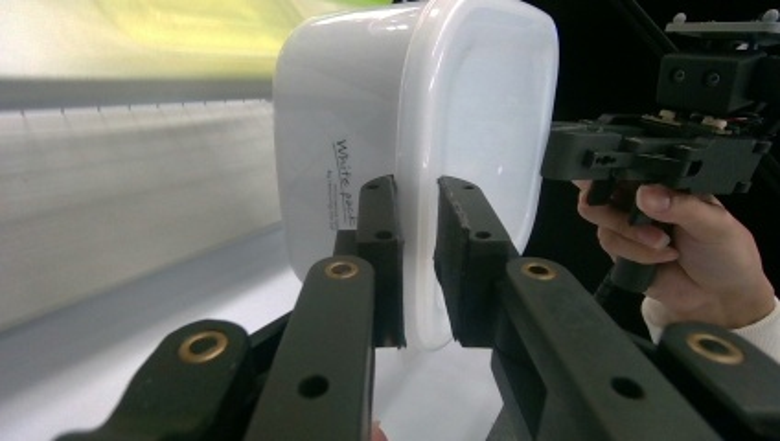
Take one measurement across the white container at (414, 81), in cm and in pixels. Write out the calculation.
Actual span ≈ 12.6 cm
Edges: (278, 174), (538, 174)
Span in pixels = 538 - 278 = 260 px
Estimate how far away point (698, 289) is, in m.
0.242
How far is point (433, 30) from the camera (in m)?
0.112
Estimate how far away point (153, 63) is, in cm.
16.0
